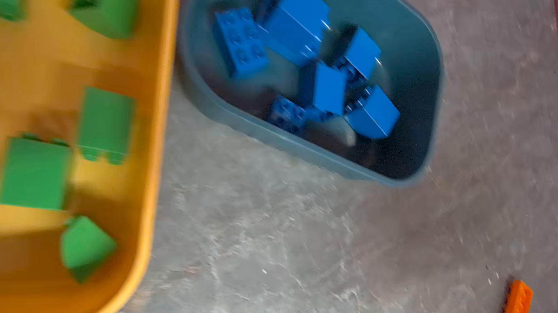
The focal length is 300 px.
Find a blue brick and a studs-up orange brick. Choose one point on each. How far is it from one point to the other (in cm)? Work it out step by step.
Blue brick: pixel (234, 28), depth: about 25.8 cm
Studs-up orange brick: pixel (519, 302), depth: about 41.8 cm
Difference across the image: about 47.1 cm
Depth difference = 41.8 - 25.8 = 16.0 cm
Total distance = sqrt(difference across the image^2 + depth difference^2) = sqrt(47.1^2 + 16.0^2) = 49.7 cm
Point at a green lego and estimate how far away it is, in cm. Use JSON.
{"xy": [104, 6], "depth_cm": 20.8}
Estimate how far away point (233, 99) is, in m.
0.274
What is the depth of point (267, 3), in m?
0.272
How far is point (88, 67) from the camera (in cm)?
22.8
